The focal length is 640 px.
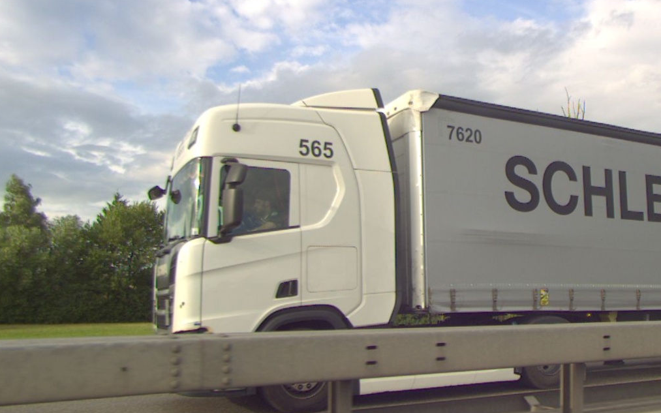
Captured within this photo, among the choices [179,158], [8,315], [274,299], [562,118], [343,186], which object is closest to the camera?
[274,299]

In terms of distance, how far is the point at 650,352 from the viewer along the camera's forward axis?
3299 mm

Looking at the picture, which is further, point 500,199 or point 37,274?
point 37,274

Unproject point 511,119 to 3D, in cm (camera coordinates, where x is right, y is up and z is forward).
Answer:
(261, 121, 909)

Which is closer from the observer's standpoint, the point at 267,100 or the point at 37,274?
the point at 267,100

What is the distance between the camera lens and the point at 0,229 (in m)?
71.1

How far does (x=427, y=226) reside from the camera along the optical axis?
8.43 m

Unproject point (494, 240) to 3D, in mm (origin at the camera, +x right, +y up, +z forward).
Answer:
(2295, -445, 8780)

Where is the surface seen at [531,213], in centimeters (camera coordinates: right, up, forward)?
(291, -8, 905)

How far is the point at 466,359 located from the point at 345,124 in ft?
18.8

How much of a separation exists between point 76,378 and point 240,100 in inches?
237

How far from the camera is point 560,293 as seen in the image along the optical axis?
9.06 metres

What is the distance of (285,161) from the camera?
7926mm

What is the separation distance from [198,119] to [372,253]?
2548 millimetres

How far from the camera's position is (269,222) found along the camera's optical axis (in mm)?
7771

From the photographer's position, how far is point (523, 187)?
9071mm

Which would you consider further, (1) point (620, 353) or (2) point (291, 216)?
(2) point (291, 216)

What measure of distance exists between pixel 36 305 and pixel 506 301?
69138 millimetres

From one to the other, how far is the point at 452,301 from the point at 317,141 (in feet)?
8.71

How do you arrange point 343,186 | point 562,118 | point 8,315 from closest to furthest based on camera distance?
point 343,186 → point 562,118 → point 8,315

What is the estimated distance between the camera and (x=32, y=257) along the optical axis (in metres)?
70.0

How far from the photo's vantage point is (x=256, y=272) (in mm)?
7572

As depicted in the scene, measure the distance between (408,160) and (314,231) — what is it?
171 centimetres
